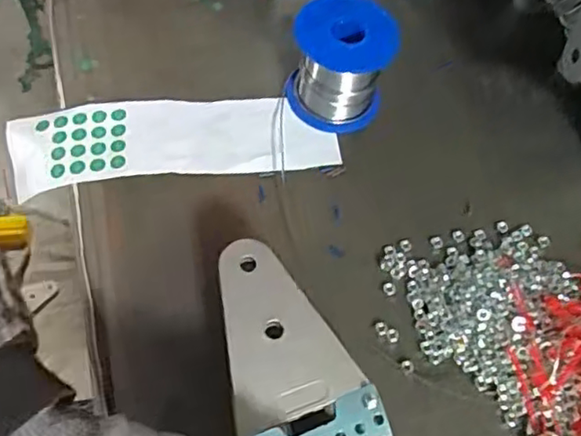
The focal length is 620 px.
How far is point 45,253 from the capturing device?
123.4 cm

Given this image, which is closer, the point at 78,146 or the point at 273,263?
the point at 273,263

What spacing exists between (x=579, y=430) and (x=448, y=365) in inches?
2.81

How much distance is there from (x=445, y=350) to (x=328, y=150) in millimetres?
148

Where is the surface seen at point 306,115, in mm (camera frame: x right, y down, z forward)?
(11, -70, 425)

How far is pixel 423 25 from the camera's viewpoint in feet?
1.630

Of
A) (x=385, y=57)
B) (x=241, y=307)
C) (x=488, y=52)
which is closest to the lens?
(x=241, y=307)

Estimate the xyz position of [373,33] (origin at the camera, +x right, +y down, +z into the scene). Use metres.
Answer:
(0.051, -0.114, 0.384)

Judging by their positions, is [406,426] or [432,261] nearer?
[406,426]

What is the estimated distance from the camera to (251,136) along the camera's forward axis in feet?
1.358

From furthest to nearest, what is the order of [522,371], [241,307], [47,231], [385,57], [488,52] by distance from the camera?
[47,231] → [488,52] → [385,57] → [522,371] → [241,307]

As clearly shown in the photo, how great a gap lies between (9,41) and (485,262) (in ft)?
4.739

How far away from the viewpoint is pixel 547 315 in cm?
35.5

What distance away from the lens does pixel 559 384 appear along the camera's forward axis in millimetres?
339

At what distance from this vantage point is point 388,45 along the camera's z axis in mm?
380

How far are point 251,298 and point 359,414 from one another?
0.075 meters

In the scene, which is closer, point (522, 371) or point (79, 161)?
point (522, 371)

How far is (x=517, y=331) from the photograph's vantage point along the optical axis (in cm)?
35.0

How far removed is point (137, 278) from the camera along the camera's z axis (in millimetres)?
363

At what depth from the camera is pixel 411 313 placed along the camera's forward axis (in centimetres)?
35.8

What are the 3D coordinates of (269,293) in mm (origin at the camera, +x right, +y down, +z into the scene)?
(-11, 38, 313)

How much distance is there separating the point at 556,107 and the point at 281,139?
207 mm
